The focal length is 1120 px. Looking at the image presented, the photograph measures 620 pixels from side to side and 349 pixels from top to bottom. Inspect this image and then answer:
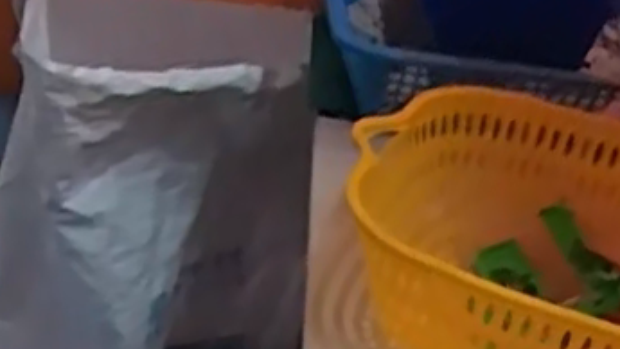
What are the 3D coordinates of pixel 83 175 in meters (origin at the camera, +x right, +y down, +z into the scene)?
(-0.174, 0.001, 0.849)

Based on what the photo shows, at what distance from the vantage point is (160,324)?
96.6cm

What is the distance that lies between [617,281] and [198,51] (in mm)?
403

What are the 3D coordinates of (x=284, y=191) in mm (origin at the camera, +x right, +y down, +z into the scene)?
(-23, 15, 1020)

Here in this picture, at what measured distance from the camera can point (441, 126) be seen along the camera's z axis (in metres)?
0.626

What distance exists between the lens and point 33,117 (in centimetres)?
82.6

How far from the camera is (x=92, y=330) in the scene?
949 millimetres

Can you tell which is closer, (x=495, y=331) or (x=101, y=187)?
(x=495, y=331)

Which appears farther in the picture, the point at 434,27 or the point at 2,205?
the point at 2,205

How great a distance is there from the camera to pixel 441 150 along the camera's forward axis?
636 millimetres

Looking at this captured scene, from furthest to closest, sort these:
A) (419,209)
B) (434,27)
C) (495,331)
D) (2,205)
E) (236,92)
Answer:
(2,205) → (236,92) → (434,27) → (419,209) → (495,331)

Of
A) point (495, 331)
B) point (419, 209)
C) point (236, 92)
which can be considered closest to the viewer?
point (495, 331)

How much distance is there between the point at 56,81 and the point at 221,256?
0.960 ft

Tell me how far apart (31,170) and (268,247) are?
0.875 ft

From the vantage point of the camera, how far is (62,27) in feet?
2.685

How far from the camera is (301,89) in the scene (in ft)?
3.024

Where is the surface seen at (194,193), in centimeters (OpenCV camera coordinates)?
(-10.2, 1.7, 98.7)

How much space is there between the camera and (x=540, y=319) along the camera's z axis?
473 mm

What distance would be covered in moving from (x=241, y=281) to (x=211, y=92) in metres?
0.249

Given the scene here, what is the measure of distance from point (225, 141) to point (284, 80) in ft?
0.272

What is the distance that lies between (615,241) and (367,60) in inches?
7.27

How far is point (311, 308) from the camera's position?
0.559 m

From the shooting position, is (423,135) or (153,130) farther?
(153,130)
